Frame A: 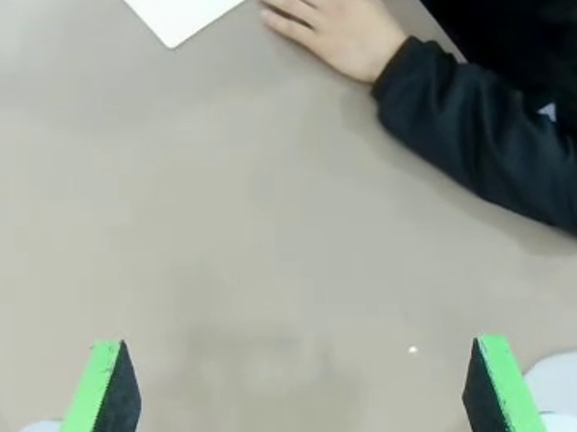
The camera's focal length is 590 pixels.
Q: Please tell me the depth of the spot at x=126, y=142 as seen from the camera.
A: 51.3 cm.
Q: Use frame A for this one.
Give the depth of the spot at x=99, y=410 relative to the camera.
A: 11.0 cm.
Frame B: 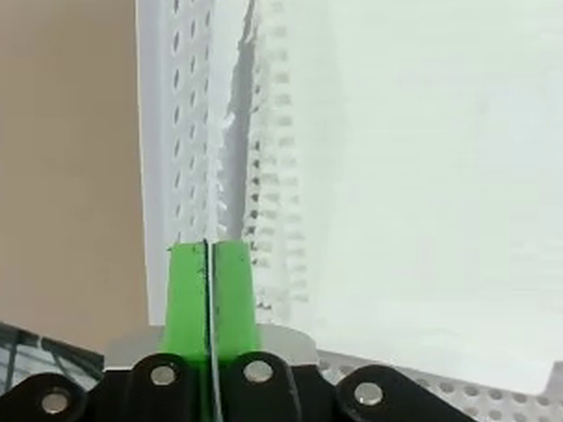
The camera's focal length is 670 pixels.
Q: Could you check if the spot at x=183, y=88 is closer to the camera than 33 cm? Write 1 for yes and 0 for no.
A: 1
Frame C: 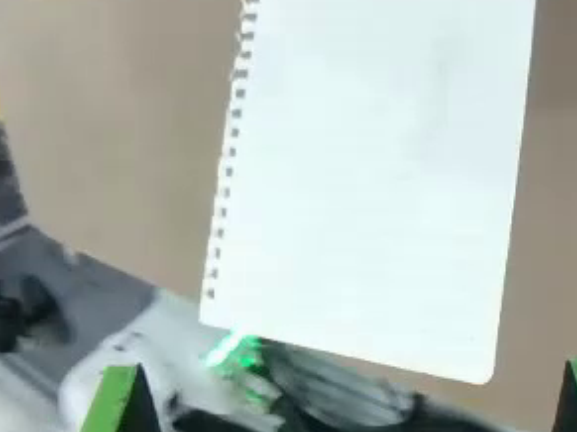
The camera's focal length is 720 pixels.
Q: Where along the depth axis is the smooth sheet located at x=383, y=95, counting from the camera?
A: 25.9 cm.
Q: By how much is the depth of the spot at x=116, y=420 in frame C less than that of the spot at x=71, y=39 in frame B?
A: 15.2 cm.
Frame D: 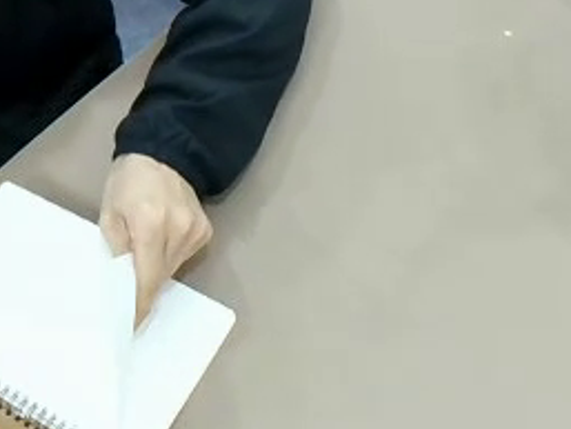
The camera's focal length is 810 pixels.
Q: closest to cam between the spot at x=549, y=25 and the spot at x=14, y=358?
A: The spot at x=14, y=358.
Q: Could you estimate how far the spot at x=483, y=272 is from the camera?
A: 58.7 cm.
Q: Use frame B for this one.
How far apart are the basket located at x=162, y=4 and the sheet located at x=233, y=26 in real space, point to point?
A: 6.3 cm.
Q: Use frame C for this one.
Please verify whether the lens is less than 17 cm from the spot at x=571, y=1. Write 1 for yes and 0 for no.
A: 0
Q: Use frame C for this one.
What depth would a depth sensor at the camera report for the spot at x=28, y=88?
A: 74.8 cm.
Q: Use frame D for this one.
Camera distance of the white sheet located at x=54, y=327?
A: 56.5 cm.
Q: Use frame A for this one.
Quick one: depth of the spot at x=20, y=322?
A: 46.4 cm.
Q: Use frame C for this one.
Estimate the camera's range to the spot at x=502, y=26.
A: 22.9 cm.
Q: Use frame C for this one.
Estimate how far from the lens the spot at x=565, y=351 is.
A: 46.3 cm.
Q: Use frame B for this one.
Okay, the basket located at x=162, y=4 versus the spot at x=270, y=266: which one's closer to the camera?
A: The basket located at x=162, y=4.
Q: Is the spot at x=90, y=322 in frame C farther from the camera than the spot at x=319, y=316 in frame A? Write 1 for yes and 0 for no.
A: 1
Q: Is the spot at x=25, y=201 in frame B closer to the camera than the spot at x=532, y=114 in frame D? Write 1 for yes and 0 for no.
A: 1
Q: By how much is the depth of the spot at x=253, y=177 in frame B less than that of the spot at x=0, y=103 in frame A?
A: 23.6 cm.
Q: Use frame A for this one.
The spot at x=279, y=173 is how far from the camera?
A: 51.7 cm.
